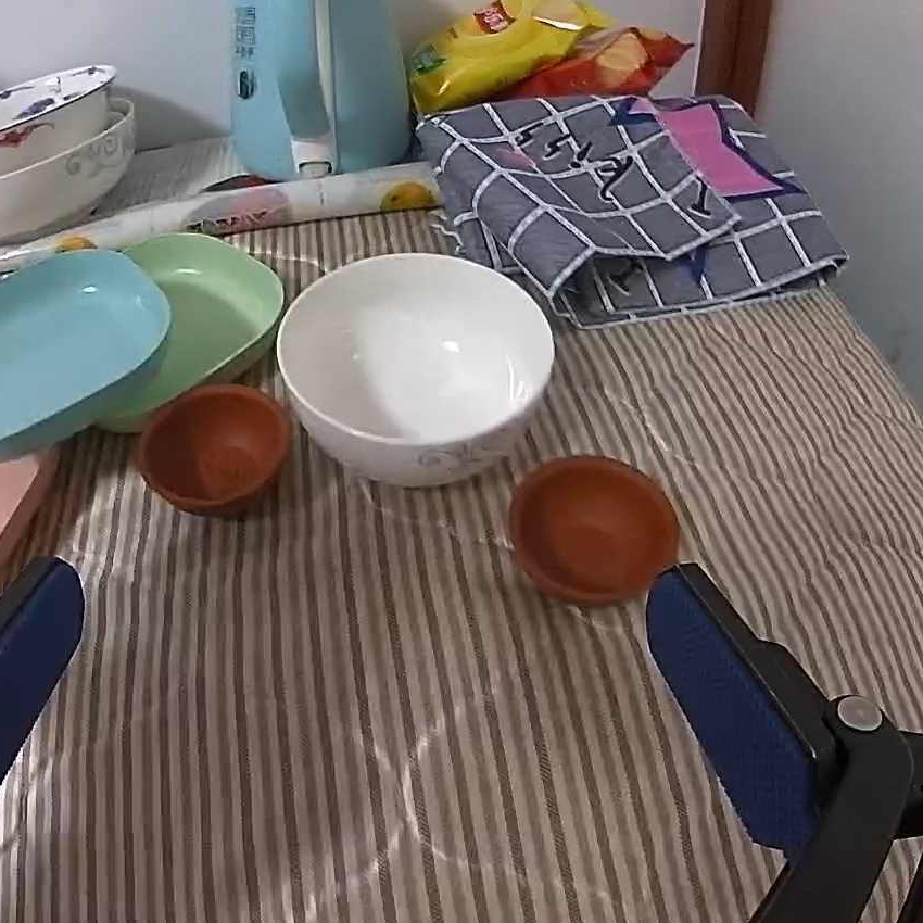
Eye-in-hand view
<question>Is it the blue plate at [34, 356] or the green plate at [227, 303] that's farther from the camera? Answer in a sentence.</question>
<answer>Depth comparison of the blue plate at [34, 356] and the green plate at [227, 303]: the farther is the green plate.</answer>
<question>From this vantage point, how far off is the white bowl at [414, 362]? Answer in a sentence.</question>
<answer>The white bowl at [414, 362] lies at roughly 33.9 centimeters from the camera.</answer>
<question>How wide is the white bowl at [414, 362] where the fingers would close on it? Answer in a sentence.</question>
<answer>The white bowl at [414, 362] is roughly 11.7 centimeters across.</answer>
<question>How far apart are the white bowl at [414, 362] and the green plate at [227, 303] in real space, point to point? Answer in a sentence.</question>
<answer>The distance of the white bowl at [414, 362] from the green plate at [227, 303] is about 13.7 centimeters.</answer>
